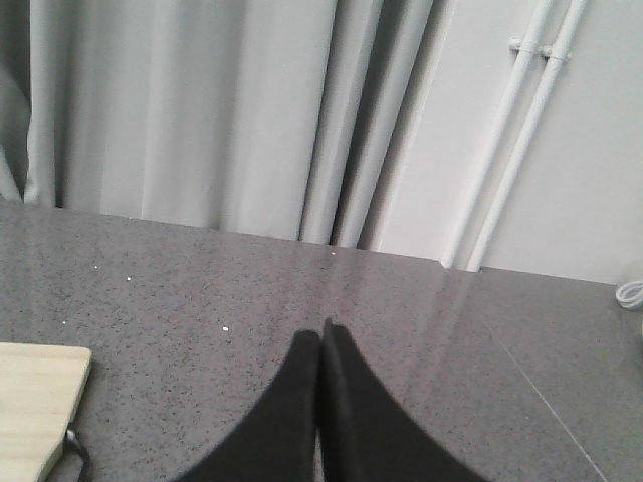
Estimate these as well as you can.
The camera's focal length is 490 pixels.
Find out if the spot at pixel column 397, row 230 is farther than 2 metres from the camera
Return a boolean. False
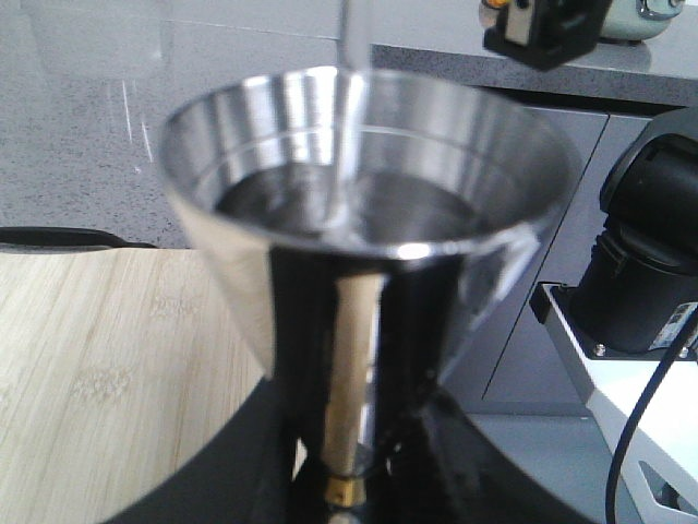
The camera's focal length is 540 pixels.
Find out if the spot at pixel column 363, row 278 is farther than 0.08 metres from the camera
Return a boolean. False
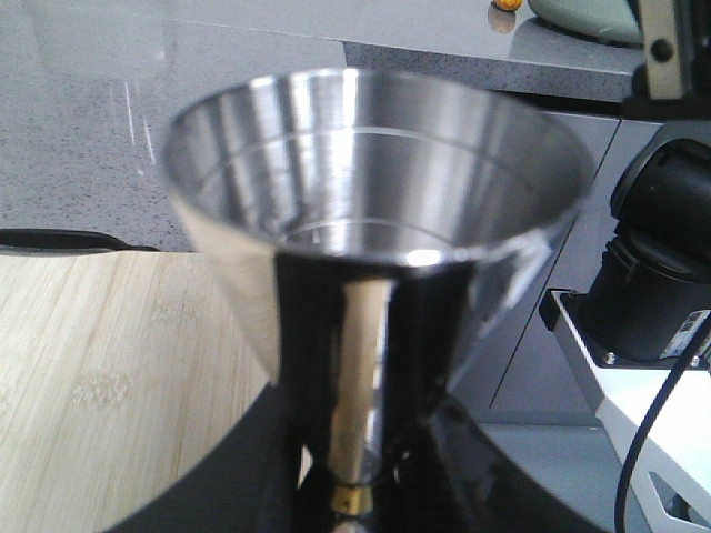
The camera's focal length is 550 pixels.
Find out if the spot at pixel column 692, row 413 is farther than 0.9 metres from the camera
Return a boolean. False
